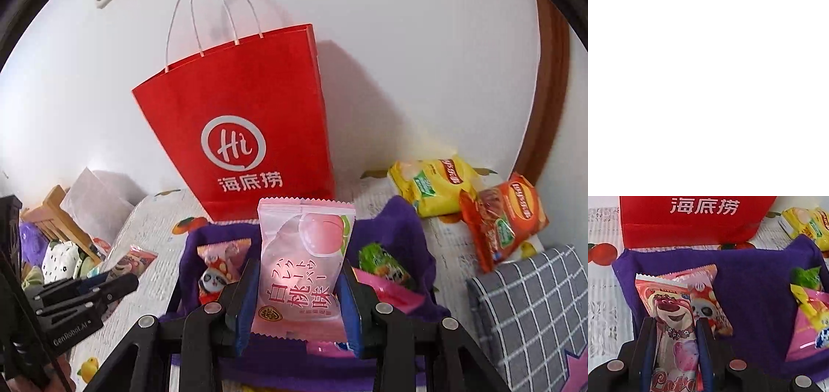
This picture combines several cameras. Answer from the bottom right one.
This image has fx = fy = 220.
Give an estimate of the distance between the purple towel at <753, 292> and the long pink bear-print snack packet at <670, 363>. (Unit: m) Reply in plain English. About 0.240 m.
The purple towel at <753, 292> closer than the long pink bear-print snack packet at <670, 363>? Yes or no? No
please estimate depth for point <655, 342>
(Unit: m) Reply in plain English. 0.099 m or so.
